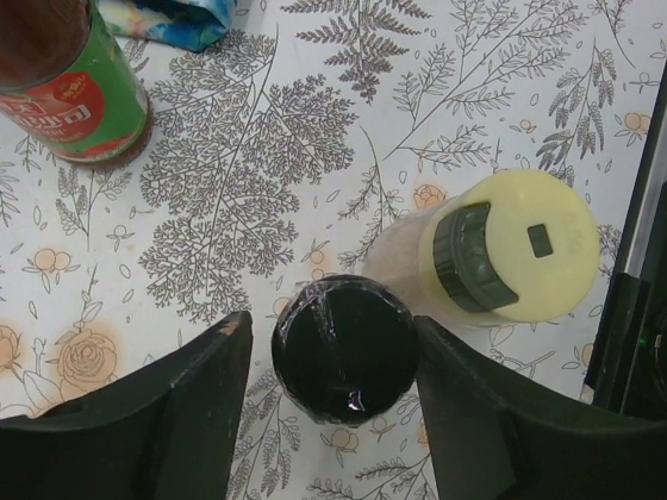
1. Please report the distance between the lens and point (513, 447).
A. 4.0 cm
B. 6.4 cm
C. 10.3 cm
B
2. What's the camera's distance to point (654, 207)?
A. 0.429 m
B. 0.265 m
B
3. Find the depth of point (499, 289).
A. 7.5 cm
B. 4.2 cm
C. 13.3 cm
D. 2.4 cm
C
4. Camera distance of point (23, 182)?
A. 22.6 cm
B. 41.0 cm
A
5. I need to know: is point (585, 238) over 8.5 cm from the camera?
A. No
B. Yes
B
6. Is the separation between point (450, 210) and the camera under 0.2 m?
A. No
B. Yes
B
